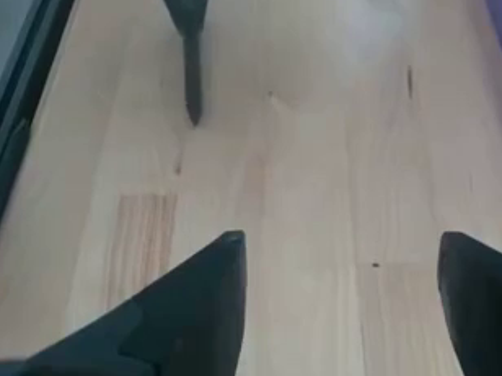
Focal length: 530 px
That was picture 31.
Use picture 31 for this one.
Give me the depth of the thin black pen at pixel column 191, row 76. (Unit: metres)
0.330 m
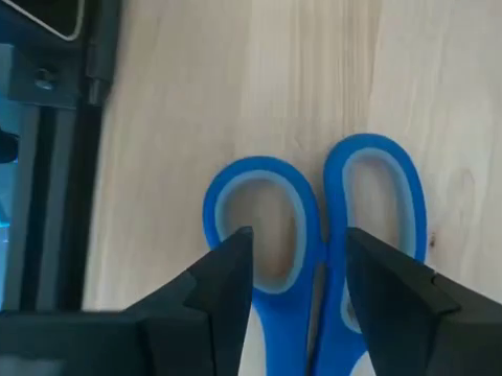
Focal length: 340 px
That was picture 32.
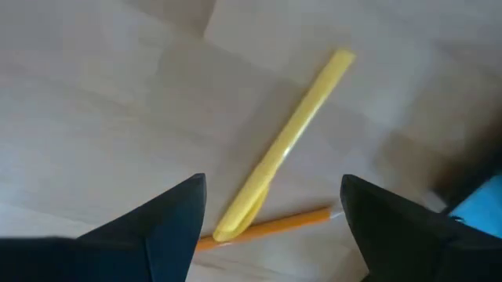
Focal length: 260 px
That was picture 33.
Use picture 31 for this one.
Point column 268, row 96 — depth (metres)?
0.325 m
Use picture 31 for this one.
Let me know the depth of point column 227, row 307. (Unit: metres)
0.089 m
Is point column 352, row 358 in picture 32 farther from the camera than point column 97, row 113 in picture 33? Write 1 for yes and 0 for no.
0
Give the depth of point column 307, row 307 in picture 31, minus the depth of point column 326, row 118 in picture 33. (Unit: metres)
0.112 m
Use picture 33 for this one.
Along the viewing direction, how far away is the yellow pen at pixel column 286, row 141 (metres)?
0.143 m
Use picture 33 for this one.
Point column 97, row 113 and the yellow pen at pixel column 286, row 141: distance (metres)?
0.102 m
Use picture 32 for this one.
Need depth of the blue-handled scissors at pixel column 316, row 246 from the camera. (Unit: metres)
0.112 m
